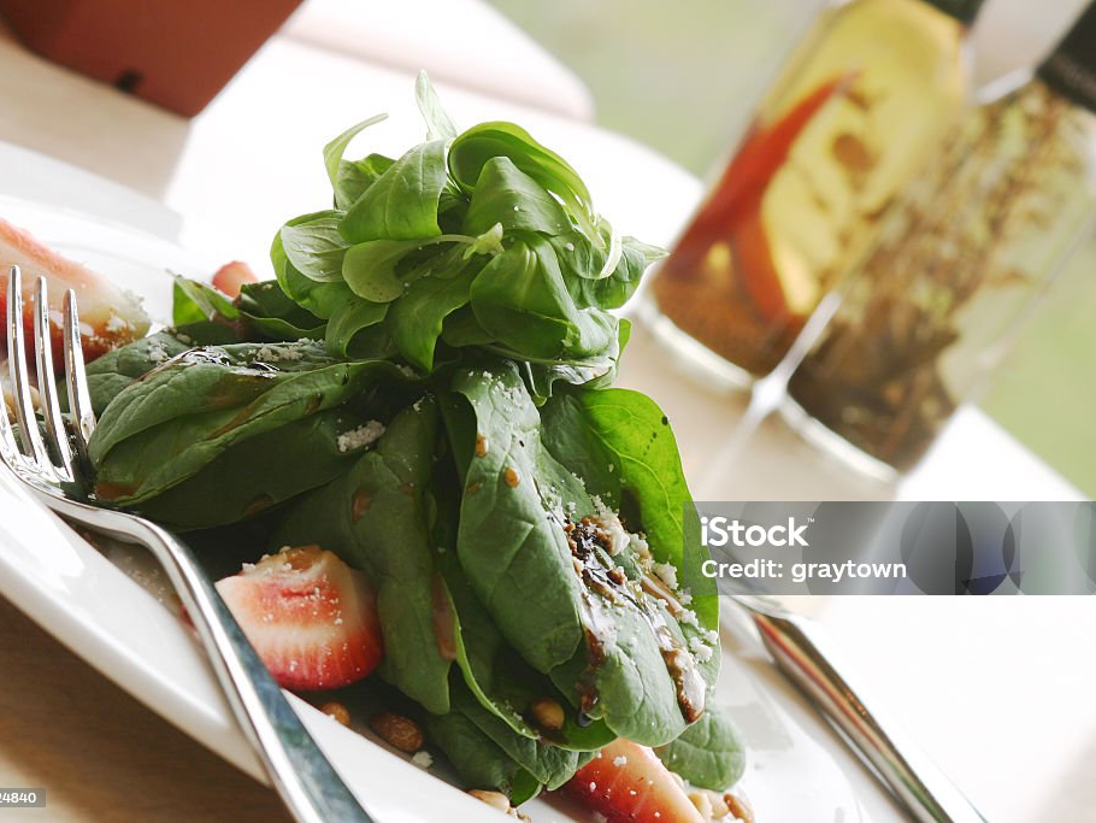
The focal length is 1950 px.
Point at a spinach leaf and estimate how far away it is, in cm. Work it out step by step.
Location: (552, 570)
Edge pixels: (455, 377), (648, 744)
Apparent size = √((648 - 455)² + (744 - 377)²) = 415 px
Physical size ≈ 7.1 cm
Distance from the camera = focal length · physical size / apparent size = 1950 · 7.1 / 415 = 33.4 cm
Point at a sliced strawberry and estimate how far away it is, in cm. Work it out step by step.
Location: (307, 617)
Edge pixels: (242, 570), (373, 668)
Apparent size = √((373 - 242)² + (668 - 570)²) = 164 px
Physical size ≈ 2.8 cm
Distance from the camera = focal length · physical size / apparent size = 1950 · 2.8 / 164 = 33.3 cm
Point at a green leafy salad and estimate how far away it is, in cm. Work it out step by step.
Location: (448, 451)
Edge pixels: (286, 223), (705, 786)
Apparent size = √((705 - 286)² + (786 - 223)²) = 702 px
Physical size ≈ 12.6 cm
Distance from the camera = focal length · physical size / apparent size = 1950 · 12.6 / 702 = 35.0 cm
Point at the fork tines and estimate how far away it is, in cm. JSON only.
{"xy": [46, 380], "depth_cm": 36.9}
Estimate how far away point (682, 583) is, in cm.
37.7
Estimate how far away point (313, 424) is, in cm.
35.2
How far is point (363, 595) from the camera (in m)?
0.35
